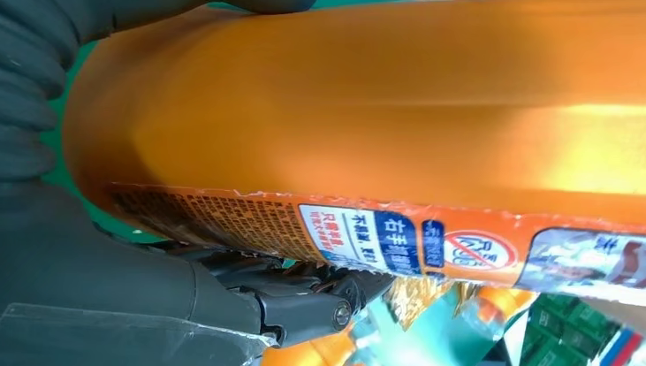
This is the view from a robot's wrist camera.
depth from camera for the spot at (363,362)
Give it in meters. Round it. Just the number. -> 0.38
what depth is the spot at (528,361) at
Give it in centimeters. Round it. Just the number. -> 211
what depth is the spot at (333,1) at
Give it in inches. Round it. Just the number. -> 9
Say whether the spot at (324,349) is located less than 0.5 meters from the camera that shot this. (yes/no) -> Yes
